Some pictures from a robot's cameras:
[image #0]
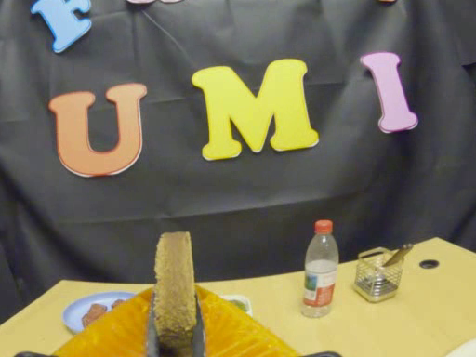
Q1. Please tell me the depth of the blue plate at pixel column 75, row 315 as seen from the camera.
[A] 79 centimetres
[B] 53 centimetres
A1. [B]

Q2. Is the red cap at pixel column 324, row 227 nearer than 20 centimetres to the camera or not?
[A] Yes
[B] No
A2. [B]

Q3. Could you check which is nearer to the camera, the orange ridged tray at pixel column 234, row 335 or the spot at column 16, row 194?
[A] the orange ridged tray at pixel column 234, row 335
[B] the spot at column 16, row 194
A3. [A]

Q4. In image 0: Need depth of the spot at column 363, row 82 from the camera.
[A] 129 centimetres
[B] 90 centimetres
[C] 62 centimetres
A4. [B]

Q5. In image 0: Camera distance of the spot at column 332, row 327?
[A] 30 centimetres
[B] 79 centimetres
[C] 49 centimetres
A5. [C]

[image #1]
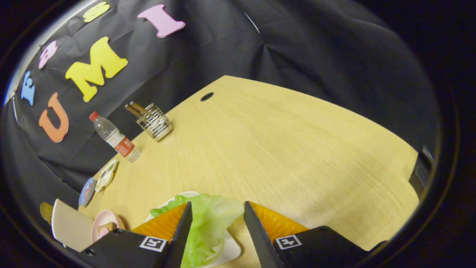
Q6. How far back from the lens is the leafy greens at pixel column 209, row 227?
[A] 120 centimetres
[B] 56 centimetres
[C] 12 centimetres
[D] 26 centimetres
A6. [C]

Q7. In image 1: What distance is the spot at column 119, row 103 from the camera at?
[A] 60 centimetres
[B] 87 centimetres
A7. [A]

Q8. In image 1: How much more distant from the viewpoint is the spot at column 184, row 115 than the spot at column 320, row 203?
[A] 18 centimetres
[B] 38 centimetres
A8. [B]

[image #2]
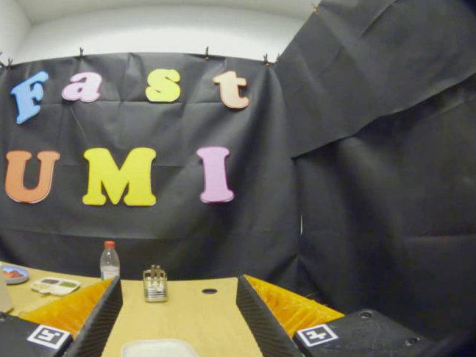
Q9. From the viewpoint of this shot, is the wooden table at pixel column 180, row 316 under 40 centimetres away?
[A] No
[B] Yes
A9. [A]

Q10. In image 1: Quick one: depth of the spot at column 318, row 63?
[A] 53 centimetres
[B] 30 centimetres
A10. [A]

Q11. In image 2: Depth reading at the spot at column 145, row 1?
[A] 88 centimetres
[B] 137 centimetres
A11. [B]

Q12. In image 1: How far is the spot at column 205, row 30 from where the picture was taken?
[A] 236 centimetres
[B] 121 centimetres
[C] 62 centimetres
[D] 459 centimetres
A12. [C]

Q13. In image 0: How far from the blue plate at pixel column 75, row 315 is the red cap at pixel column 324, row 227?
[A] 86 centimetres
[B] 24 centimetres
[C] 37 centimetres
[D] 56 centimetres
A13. [D]

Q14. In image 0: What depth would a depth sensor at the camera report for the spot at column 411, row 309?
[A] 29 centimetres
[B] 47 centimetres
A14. [B]

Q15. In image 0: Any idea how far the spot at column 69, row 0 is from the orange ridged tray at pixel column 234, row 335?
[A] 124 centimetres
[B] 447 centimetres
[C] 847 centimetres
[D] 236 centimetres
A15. [A]

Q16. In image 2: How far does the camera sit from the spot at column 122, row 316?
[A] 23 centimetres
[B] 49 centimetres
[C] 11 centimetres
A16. [B]

